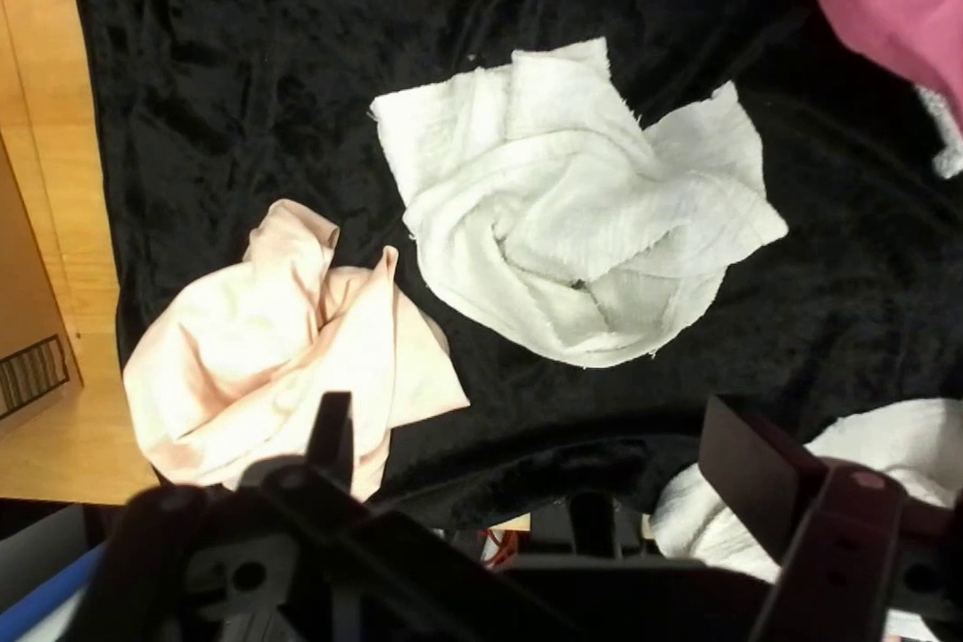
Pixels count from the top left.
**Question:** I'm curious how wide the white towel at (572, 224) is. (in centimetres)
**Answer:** 20.8 centimetres

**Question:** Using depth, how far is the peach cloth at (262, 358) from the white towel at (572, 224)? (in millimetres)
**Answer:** 198 millimetres

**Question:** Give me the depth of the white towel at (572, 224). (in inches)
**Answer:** 14.0 inches

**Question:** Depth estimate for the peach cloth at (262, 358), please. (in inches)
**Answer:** 15.7 inches

